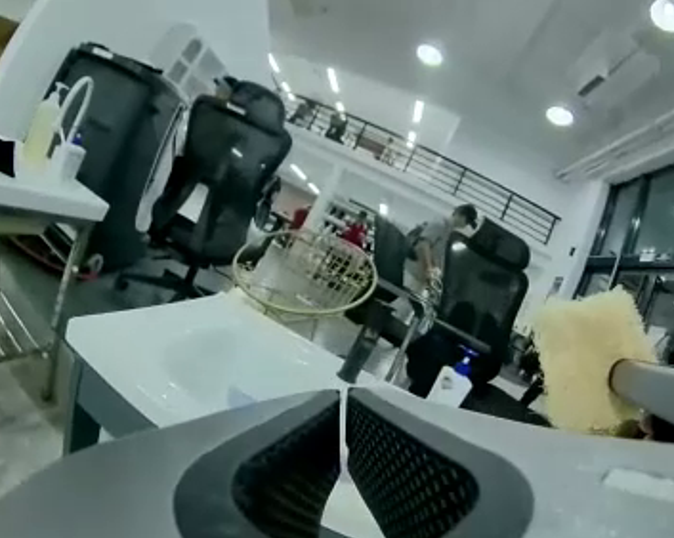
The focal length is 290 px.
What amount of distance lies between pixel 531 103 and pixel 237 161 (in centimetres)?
651.2

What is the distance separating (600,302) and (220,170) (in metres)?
1.32

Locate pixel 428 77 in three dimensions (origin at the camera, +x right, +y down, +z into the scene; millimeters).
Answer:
(2066, -4331, 5533)

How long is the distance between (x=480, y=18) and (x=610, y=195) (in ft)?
14.67

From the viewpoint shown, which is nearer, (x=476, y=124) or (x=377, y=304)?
(x=377, y=304)

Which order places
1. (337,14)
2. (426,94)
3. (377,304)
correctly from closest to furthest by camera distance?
(377,304) < (337,14) < (426,94)

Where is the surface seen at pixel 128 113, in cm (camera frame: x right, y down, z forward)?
(-95.9, -69.2, 104.8)

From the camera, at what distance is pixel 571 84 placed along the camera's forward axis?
3.81 m

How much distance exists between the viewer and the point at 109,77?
37.83 inches

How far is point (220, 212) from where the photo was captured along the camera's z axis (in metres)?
1.24

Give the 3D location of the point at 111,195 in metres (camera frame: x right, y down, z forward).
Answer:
(-1.085, -0.334, 1.163)

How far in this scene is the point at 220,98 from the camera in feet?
3.58

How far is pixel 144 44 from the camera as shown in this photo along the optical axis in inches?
72.48

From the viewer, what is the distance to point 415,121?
6.08m

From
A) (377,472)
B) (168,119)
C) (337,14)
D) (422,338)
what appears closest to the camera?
(377,472)

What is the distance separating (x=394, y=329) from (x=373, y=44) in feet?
21.72

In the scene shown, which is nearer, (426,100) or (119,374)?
(119,374)

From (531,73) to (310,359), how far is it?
6.54m

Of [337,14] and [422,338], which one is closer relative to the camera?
[422,338]

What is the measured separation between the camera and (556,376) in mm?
165

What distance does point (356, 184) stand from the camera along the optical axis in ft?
20.59

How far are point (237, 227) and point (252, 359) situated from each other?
867mm

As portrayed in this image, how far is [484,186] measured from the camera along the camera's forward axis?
19.373ft
